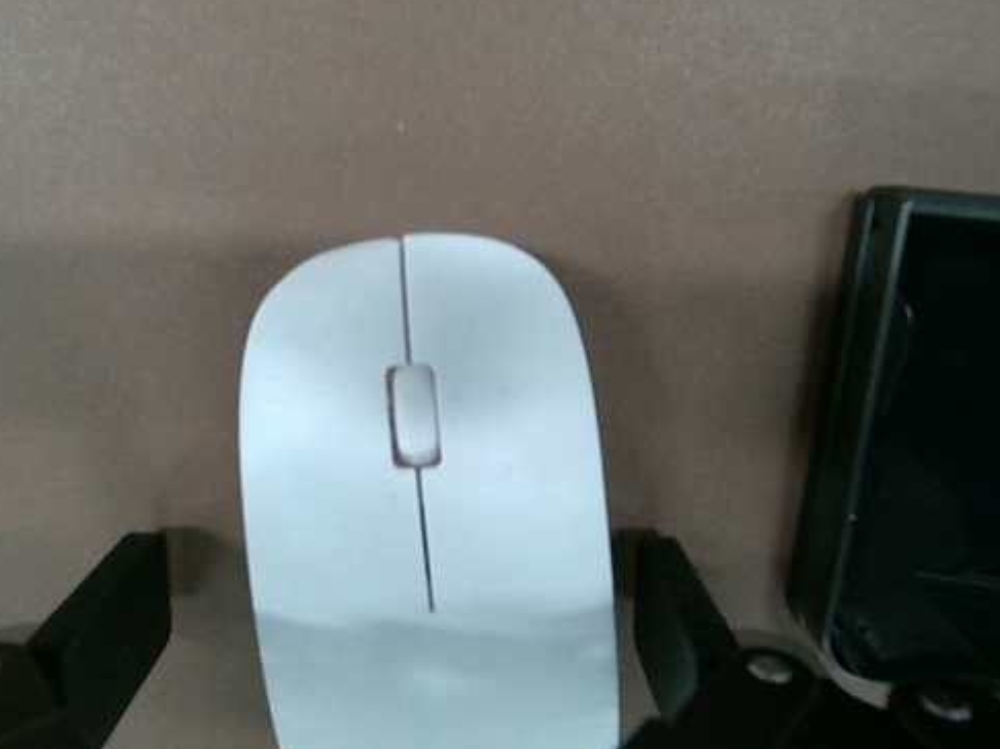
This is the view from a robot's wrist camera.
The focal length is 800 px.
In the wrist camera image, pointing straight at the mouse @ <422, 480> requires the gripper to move up.
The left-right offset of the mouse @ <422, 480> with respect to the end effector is 6 mm to the right.
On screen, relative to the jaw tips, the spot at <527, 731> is lower.
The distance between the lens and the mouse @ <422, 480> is 124 mm.
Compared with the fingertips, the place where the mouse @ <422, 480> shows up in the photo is higher.
